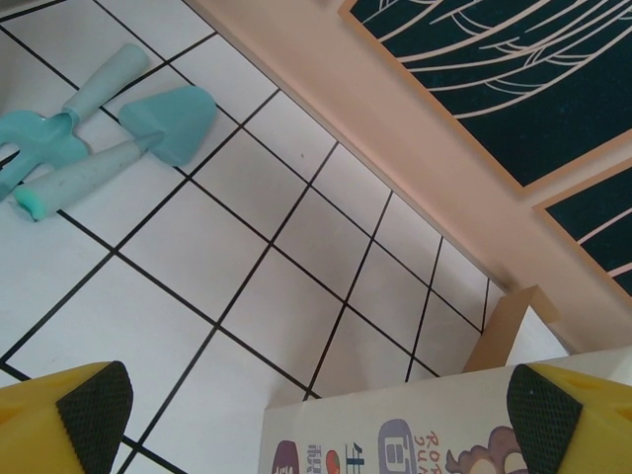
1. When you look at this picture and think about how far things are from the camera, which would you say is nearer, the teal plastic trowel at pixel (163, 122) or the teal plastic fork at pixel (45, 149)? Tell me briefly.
The teal plastic fork sits closer.
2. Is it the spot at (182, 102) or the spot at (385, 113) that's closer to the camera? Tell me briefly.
That would be the spot at (182, 102).
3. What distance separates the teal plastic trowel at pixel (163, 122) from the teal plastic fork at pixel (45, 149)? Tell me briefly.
Around 10.0cm.
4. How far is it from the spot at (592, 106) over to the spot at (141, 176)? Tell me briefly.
Somewhere around 46.2cm.
